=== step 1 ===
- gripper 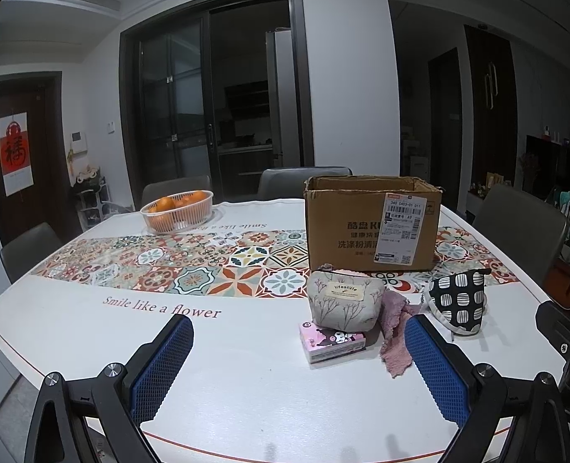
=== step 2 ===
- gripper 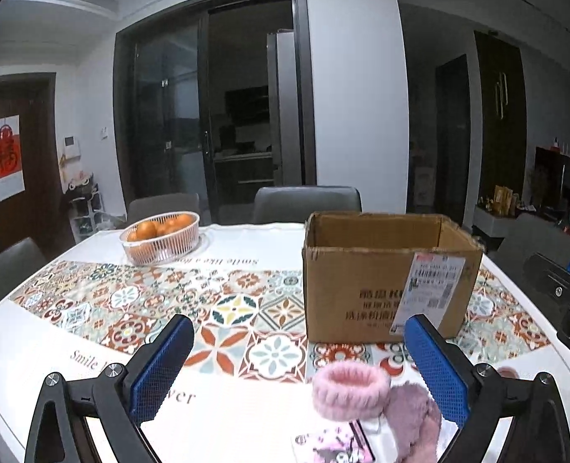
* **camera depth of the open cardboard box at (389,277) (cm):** 27.7
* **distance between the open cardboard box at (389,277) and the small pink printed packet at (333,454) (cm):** 20.3
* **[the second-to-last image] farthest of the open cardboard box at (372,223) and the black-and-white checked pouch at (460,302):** open cardboard box
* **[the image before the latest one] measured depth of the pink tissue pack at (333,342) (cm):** 26.6
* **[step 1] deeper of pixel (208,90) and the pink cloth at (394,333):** pixel (208,90)
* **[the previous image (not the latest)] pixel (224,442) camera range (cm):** 17.9
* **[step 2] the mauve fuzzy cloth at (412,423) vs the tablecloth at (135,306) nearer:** mauve fuzzy cloth
